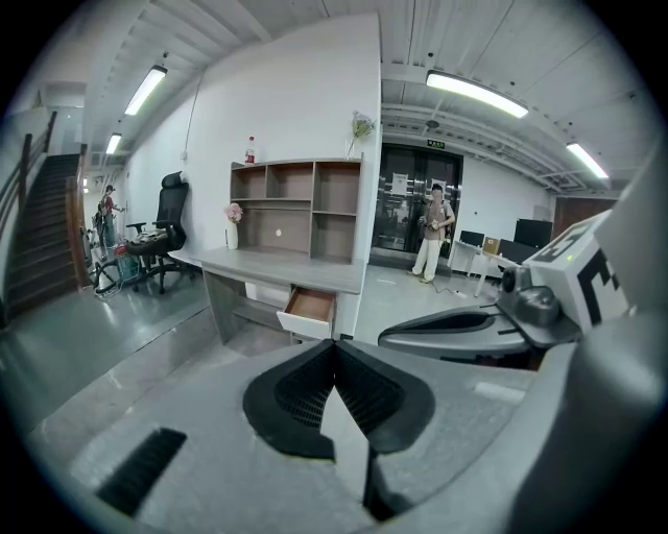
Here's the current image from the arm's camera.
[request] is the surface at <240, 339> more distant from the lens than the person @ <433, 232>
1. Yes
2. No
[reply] 2.
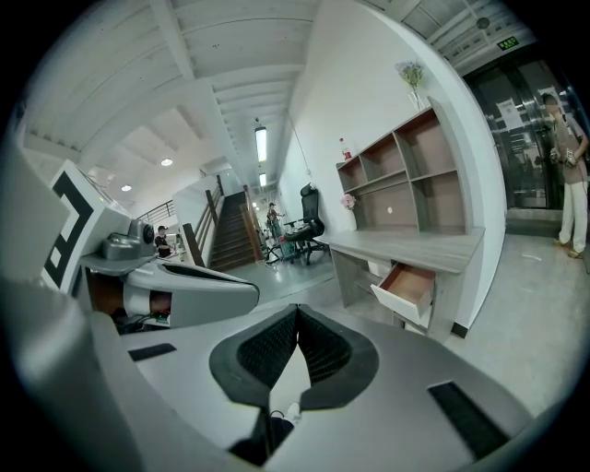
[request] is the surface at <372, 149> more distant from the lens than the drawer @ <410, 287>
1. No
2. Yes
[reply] 2.
